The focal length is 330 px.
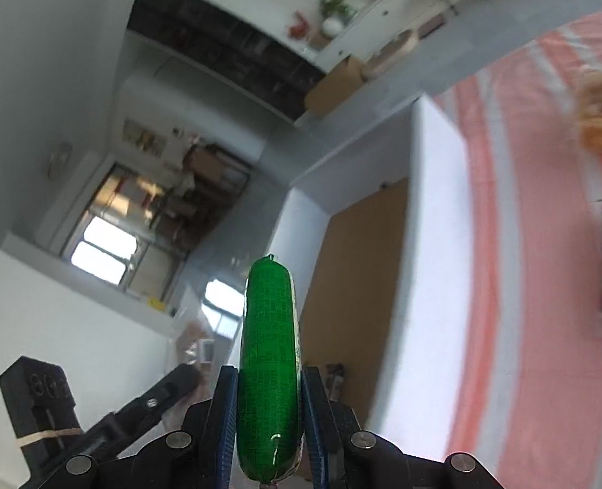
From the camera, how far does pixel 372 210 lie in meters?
0.52

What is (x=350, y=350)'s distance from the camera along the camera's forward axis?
1.282 ft

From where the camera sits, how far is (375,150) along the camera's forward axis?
466 mm

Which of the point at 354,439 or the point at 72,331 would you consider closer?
the point at 354,439

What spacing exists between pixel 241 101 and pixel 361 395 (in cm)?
425.4

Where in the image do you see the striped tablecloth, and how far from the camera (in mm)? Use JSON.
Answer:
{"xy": [538, 365], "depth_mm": 201}

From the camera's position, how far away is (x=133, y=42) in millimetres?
3130

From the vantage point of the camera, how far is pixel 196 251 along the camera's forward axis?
5.06m

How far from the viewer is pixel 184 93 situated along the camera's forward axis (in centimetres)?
392.9

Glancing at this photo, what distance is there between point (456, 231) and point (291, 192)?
342 millimetres

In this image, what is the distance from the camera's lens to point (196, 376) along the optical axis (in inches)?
8.60

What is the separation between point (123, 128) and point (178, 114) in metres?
1.11

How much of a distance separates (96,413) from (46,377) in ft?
6.61

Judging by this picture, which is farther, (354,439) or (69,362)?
(69,362)

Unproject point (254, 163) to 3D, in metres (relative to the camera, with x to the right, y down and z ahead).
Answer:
(-0.619, -1.116, 4.456)

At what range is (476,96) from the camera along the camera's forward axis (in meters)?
0.43

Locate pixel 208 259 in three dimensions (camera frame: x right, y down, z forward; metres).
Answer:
(-1.202, 0.182, 4.203)

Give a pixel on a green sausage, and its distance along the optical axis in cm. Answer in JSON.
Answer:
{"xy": [270, 365], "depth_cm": 10.7}

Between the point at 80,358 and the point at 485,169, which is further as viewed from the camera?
the point at 80,358
